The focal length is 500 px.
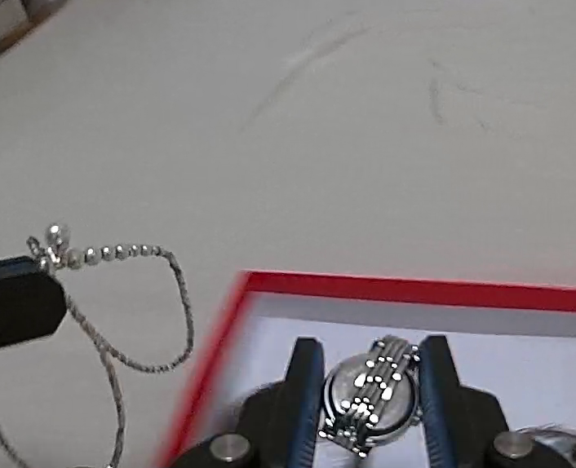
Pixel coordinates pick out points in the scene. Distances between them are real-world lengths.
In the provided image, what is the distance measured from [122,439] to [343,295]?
5.92 inches

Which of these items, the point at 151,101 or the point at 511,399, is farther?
the point at 151,101

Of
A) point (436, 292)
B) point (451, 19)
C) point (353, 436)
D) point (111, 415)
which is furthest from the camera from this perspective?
point (451, 19)

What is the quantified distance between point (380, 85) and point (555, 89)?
16.7 centimetres

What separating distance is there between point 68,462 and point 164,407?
72 mm

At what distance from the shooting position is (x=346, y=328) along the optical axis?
10.45 inches

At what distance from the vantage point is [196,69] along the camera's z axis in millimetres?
601

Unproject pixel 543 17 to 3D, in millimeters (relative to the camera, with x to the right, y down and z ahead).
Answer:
(303, -267, 512)

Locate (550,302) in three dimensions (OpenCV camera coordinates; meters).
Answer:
(0.124, 0.034, 0.215)

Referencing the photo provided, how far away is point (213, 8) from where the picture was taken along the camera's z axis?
31.35 inches

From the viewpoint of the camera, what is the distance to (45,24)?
3.877 feet

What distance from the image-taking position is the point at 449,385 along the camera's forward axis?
3.59 inches

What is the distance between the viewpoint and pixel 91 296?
1.140ft

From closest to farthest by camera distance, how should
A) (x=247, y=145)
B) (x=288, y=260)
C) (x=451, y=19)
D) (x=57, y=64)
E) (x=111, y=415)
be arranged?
(x=111, y=415) → (x=288, y=260) → (x=247, y=145) → (x=451, y=19) → (x=57, y=64)

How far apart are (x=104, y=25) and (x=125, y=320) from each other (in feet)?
2.71

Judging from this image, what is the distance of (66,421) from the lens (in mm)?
274

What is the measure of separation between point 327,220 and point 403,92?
0.18 meters

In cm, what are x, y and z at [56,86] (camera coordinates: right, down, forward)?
(-37.9, -22.9, 72.2)

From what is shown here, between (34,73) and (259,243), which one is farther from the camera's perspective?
(34,73)

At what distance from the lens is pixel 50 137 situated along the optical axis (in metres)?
0.58

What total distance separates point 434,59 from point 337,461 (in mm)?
409

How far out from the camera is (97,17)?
1016mm

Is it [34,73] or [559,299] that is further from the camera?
[34,73]
